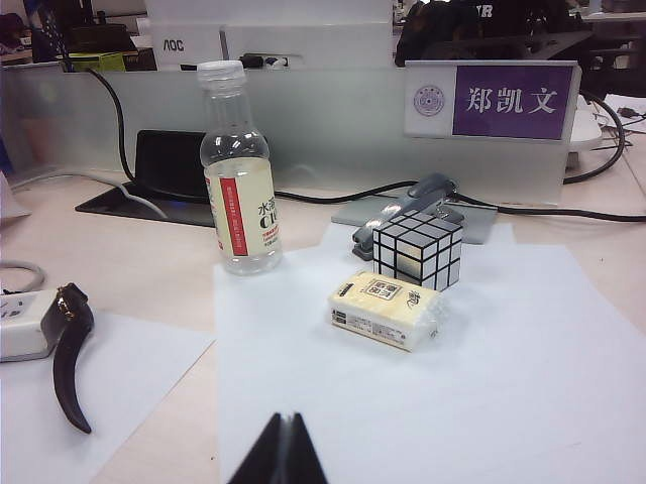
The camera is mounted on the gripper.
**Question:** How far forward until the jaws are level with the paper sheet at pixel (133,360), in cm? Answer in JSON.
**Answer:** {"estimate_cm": 19.8}

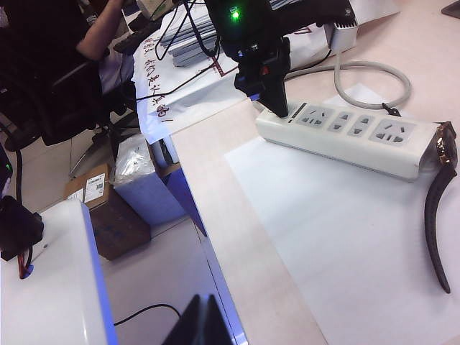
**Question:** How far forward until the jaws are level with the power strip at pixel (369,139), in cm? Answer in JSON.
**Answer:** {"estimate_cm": 23.9}

